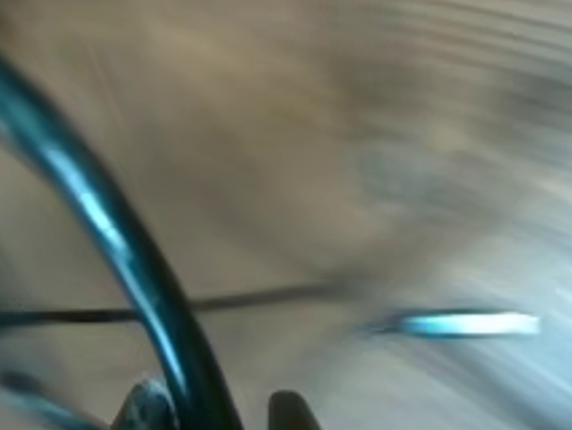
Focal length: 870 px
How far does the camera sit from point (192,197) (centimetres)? 39.2
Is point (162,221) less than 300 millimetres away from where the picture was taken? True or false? False.
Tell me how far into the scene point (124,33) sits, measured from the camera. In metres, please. 0.417
